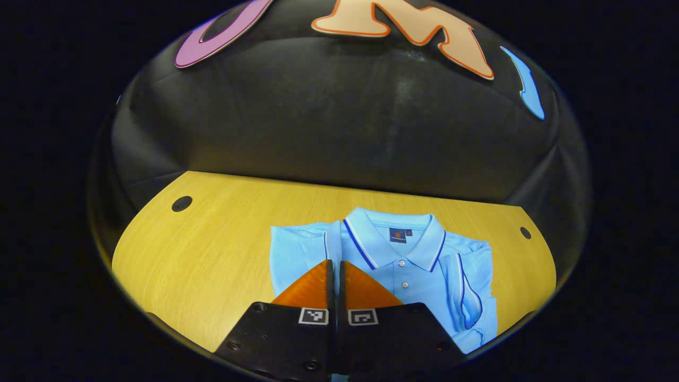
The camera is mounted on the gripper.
1. Relative to the camera, is the surface at [240, 303] nearer than the surface at [266, 101]? Return a boolean.
True
2. From where this photo was taken, how far away is the surface at [454, 225] (cm)? Number only.
25.0
3. From this vantage point, how far off is the surface at [368, 134] (cm)? Number only.
24.8
4. Camera distance of the surface at [414, 229] (cm)? Number only.
24.3
5. Depth to the surface at [218, 283], please. I need it in cm. Number only.
13.7
6. How far from the camera would you say the surface at [388, 145] is (cm)? Number only.
25.7
